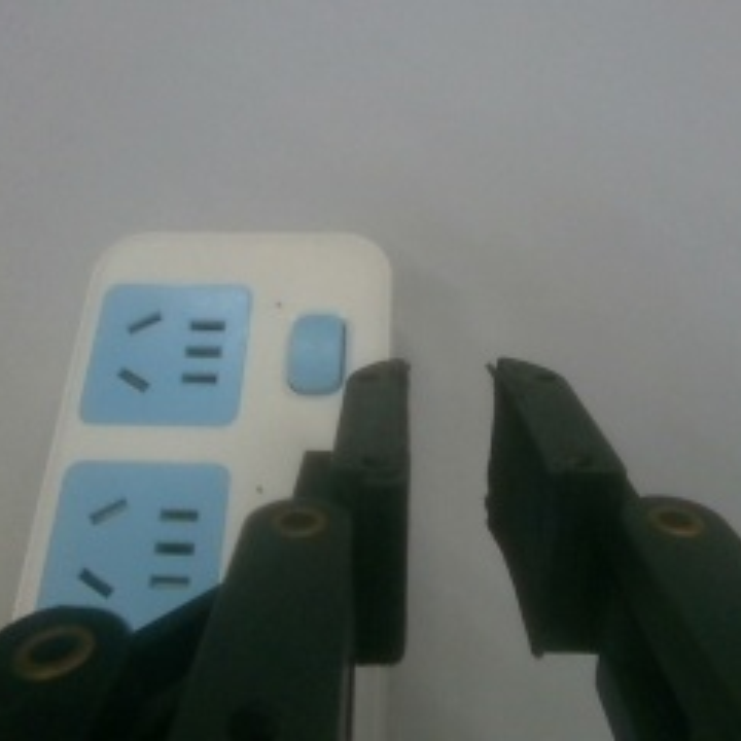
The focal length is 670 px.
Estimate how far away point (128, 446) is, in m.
0.138
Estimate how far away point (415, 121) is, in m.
0.210
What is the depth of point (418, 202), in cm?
19.8
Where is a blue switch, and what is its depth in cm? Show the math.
Pixel: (313, 353)
Edge pixels: (288, 353), (344, 353)
Span in pixels = 344 - 288 = 56 px
Physical span: about 1.2 cm
Depth = focal length * physical span / span in pixels = 670 * 1.2 / 56 = 14.4 cm
